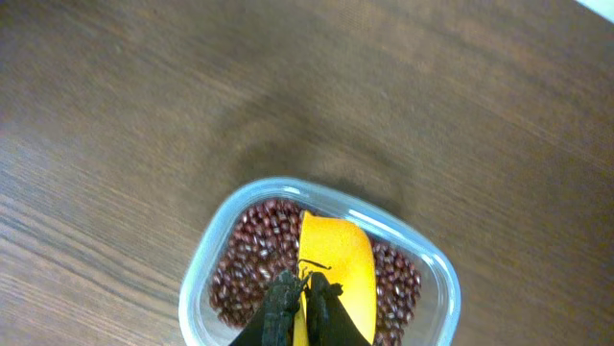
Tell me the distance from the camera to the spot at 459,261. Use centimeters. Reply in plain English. Roughly 27.1 cm from the viewpoint.
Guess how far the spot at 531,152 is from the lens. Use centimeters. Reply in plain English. Roughly 29.0 cm from the viewpoint.
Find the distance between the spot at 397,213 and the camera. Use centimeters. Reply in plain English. 26.5 cm.
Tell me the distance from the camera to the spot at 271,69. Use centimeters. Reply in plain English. It's roughly 25.9 cm from the lens.
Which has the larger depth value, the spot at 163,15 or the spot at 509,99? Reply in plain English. The spot at 509,99 is the farther one.
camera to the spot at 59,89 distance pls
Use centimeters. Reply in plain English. The spot at 59,89 sits about 23.4 cm away.
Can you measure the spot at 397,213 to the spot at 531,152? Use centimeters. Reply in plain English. About 14.7 cm.
